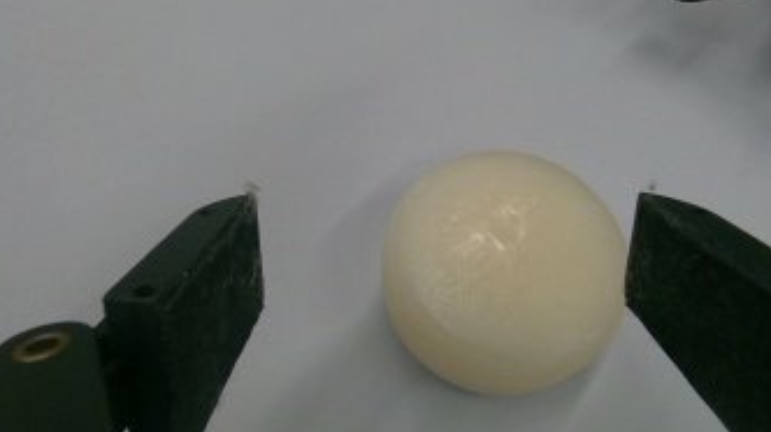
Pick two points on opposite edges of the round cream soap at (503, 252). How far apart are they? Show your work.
True span: about 6.5 cm
Edges: (503, 154), (503, 393)
Apparent span = 393 - 154 = 239 px
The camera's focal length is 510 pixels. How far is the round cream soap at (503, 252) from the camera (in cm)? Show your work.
Depth = focal length * true span / apparent span = 510 * 6.5 / 239 = 13.9 cm
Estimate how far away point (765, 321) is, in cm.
6.7
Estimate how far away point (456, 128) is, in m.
0.197
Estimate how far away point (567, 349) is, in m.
0.121
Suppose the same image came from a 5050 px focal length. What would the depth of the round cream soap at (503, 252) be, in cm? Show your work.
Depth = focal length * true span / apparent span = 5050 * 6.5 / 239 = 137.3 cm
